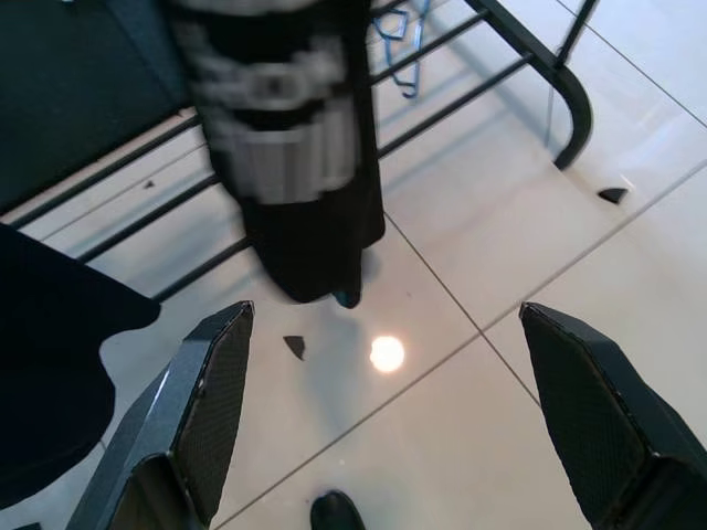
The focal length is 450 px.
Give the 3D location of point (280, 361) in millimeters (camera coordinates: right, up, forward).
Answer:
(-115, -157, 680)

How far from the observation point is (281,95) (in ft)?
0.692

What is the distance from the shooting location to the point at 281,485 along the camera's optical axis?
2.046 feet

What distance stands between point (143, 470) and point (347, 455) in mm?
621

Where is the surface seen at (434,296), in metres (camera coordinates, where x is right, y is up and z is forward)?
(0.124, -0.059, 0.697)

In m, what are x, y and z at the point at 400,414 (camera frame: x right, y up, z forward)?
(0.065, -0.226, 0.644)

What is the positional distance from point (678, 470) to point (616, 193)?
2.551 feet

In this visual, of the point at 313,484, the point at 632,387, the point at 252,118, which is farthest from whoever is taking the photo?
the point at 313,484

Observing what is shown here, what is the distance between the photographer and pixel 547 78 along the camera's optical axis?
2.165 feet

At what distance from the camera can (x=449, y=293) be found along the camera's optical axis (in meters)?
0.697

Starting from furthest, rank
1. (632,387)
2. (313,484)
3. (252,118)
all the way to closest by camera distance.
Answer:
(313,484)
(252,118)
(632,387)

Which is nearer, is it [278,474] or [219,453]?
[219,453]

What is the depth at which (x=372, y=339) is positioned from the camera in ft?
2.237

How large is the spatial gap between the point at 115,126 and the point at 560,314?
36.75 inches

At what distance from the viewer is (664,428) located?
0.068 metres

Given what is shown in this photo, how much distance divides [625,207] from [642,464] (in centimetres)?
77.6

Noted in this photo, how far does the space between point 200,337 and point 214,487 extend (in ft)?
0.089

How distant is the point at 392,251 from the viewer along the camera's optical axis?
731 millimetres

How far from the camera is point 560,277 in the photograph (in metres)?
0.687

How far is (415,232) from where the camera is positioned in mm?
738

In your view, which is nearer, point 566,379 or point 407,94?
point 566,379

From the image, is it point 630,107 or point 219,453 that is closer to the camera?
point 219,453
